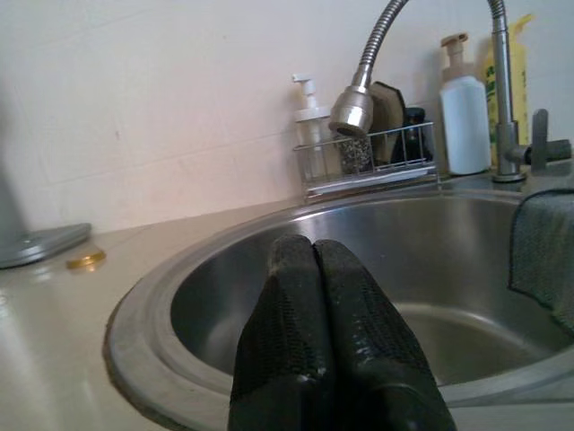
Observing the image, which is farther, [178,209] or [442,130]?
[178,209]

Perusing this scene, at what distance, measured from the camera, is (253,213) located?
571 mm

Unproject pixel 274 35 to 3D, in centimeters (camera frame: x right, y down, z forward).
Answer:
(-2.3, -27.3, 54.8)

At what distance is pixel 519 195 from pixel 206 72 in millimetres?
473

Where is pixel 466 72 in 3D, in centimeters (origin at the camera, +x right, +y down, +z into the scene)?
(23.5, -19.1, 48.1)

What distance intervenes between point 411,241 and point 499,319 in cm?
13.3

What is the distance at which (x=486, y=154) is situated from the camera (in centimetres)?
48.6

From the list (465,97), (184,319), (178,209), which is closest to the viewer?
(184,319)

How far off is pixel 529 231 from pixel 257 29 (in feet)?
1.495

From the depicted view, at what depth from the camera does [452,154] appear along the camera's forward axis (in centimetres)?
50.0

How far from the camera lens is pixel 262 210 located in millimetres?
577

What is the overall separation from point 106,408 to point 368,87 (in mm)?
311

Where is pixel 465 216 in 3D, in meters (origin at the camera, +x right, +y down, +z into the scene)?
(0.210, 0.001, 0.435)

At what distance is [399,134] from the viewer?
0.495 metres

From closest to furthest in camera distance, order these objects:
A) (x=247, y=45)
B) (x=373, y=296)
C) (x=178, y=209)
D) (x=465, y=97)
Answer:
1. (x=373, y=296)
2. (x=465, y=97)
3. (x=247, y=45)
4. (x=178, y=209)

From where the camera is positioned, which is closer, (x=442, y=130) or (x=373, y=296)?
(x=373, y=296)

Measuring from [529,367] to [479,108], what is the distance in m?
0.405

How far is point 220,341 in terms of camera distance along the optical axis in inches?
15.00

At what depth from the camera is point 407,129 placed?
0.493m

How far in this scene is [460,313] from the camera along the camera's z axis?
452mm

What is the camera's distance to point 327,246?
0.089 m

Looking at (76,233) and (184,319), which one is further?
(76,233)

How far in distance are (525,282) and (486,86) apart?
0.263 m
